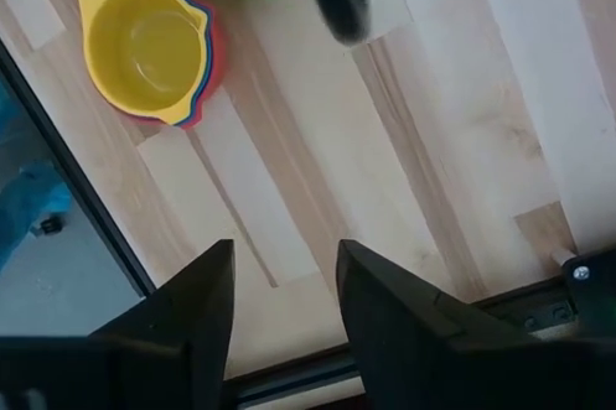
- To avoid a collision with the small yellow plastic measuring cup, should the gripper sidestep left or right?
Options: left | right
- right
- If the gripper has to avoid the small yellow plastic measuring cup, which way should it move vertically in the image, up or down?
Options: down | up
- down
